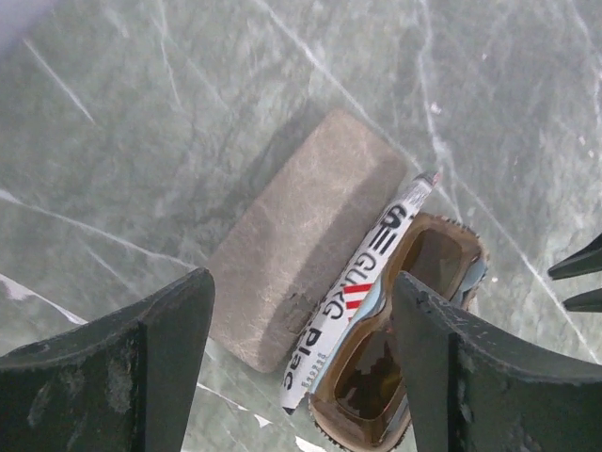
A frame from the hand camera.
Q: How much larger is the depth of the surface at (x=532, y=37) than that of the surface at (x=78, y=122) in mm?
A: 107 mm
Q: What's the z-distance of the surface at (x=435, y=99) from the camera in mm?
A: 322 mm
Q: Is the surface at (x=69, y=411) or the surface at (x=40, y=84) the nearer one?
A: the surface at (x=69, y=411)
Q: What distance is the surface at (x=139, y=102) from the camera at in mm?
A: 266 mm
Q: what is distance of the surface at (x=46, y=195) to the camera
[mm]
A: 243 mm
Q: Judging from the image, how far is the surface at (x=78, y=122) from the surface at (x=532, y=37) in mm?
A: 382 mm
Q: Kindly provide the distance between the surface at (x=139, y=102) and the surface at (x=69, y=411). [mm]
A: 239 mm
